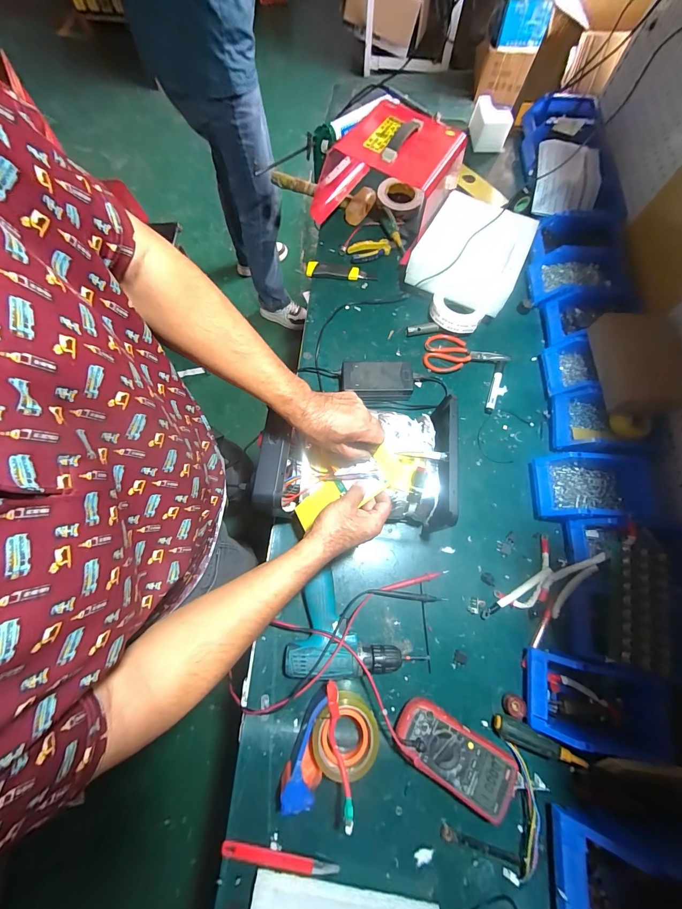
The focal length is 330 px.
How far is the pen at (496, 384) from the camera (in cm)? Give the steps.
Edge pixels: (502, 362), (490, 414)
Physical size across the view ≈ 11.5 cm
Apparent size = √((502 − 490)² + (414 − 362)²) = 53 px
Distance = focal length × physical size ÷ apparent size = 330 × 11.5 ÷ 53 = 71.6 cm
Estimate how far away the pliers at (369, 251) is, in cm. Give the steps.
Edge pixels: (346, 254), (392, 245)
Physical size across the view ≈ 11.8 cm
Apparent size = √((392 − 346)² + (254 − 245)²) = 47 px
Distance = focal length × physical size ÷ apparent size = 330 × 11.8 ÷ 47 = 82.9 cm
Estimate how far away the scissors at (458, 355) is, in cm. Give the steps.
Edge pixels: (424, 348), (508, 360)
Physical size across the view ≈ 19.2 cm
Apparent size = √((508 − 424)² + (360 − 348)²) = 85 px
Distance = focal length × physical size ÷ apparent size = 330 × 19.2 ÷ 85 = 74.5 cm
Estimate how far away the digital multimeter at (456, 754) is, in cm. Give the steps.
Edge pixels: (399, 713), (512, 798)
Physical size across the view ≈ 21.6 cm
Apparent size = √((512 − 399)² + (798 − 713)²) = 141 px
Distance = focal length × physical size ÷ apparent size = 330 × 21.6 ÷ 141 = 50.6 cm
